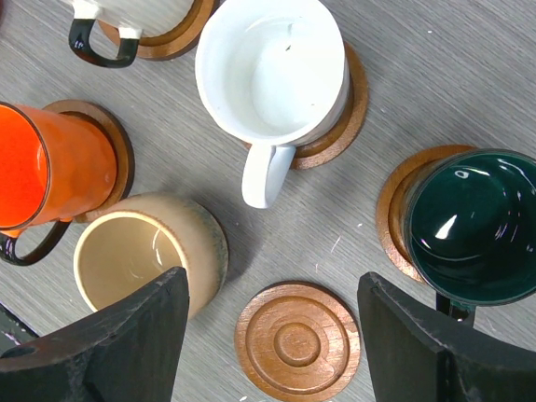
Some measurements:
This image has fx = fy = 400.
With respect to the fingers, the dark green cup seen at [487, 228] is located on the right.
